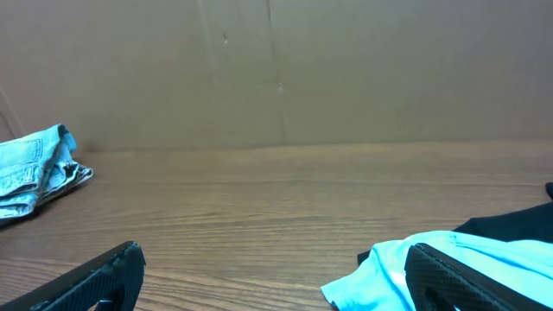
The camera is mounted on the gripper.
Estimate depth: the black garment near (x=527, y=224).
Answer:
325 millimetres
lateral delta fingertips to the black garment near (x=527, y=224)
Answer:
right 295 millimetres
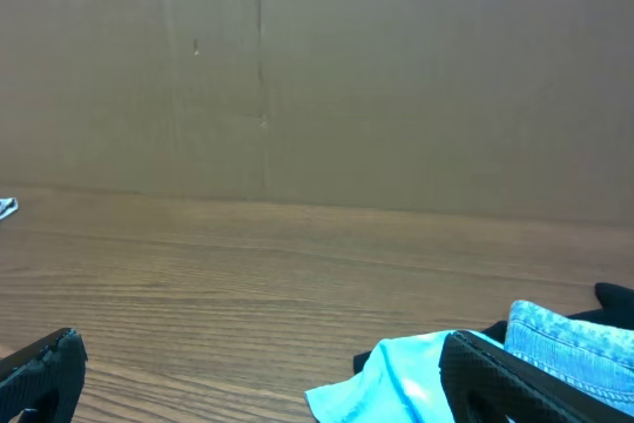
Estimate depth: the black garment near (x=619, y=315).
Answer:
364 millimetres
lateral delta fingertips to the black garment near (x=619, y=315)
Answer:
right 342 millimetres
